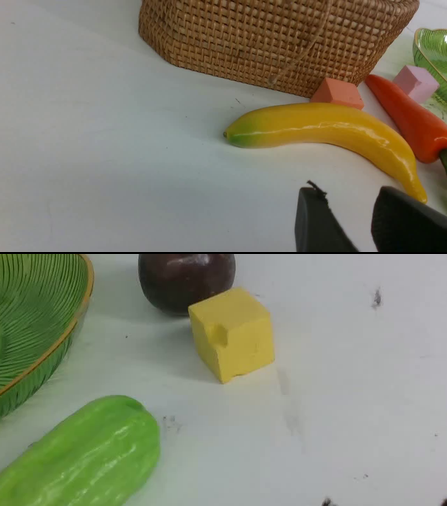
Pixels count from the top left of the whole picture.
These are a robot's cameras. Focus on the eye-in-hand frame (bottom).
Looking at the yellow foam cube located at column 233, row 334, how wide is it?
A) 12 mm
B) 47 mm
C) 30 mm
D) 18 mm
B) 47 mm
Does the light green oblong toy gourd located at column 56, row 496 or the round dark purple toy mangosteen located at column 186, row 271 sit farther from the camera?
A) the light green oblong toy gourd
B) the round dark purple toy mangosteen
B) the round dark purple toy mangosteen
